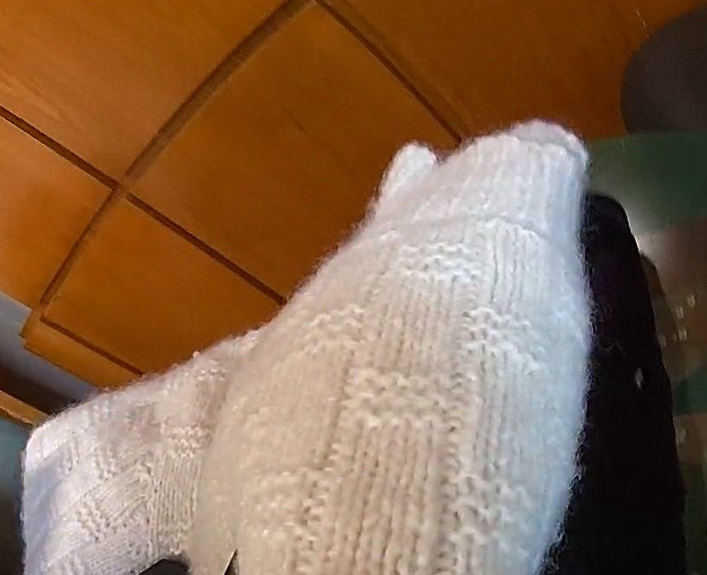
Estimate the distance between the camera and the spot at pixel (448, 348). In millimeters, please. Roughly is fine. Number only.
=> 96
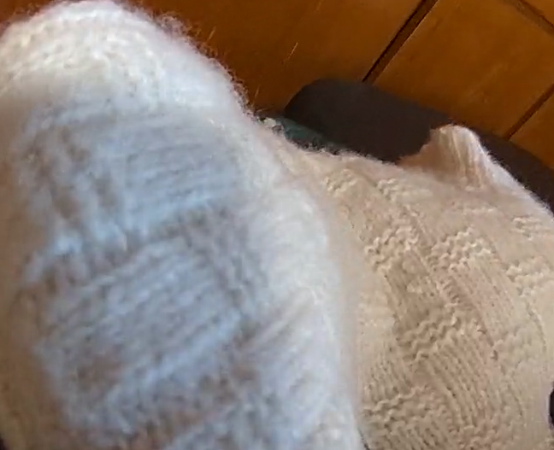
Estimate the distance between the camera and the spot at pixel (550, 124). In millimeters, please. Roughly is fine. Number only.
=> 986
